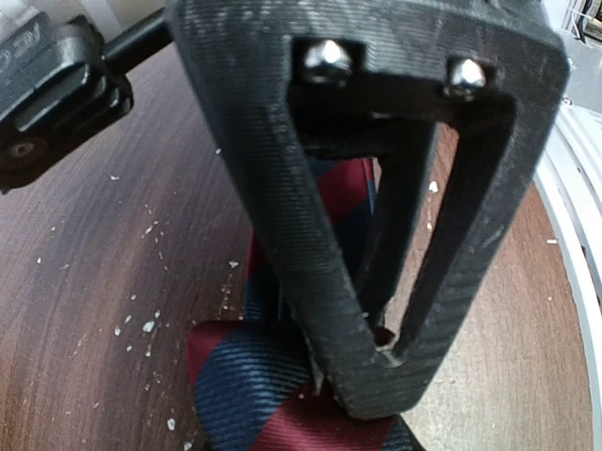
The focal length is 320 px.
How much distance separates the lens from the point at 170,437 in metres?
0.089

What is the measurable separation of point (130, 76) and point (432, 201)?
29.1cm

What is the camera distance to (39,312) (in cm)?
11.5

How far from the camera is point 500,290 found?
0.378 ft

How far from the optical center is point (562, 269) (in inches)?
4.64

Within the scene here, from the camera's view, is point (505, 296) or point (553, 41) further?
point (505, 296)

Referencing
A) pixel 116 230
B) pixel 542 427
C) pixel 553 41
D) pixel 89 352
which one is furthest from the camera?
pixel 116 230

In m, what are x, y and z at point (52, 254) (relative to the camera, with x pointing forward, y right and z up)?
(0.134, -0.141, -0.010)

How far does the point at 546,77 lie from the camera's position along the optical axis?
0.035 m

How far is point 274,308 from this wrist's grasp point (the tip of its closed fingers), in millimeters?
34

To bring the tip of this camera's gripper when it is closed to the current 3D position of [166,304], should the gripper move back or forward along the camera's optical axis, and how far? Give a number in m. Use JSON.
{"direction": "forward", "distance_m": 0.025}

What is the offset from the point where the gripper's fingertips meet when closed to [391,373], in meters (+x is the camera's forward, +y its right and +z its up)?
(-0.042, 0.014, 0.028)

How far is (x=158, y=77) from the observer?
9.32 inches

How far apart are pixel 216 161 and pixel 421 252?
115 millimetres

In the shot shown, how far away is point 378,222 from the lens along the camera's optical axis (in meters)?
0.084

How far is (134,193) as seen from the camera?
155 millimetres

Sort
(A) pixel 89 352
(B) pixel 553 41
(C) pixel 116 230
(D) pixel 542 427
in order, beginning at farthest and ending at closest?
1. (C) pixel 116 230
2. (A) pixel 89 352
3. (D) pixel 542 427
4. (B) pixel 553 41

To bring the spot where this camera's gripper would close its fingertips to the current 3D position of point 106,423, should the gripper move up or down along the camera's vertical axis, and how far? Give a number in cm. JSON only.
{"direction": "down", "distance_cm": 1.9}

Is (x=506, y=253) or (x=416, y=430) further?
(x=506, y=253)

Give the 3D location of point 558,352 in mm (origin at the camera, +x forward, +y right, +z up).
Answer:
(97, 103, -49)

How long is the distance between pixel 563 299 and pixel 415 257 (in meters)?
0.076

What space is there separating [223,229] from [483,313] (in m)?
0.116

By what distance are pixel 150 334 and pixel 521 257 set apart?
0.536 feet

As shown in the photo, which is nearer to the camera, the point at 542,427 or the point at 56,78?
the point at 56,78

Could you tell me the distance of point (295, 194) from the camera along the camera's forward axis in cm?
3.8

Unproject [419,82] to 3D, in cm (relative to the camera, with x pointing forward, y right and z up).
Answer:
(3.7, 1.5, 2.0)

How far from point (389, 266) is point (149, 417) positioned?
100 mm
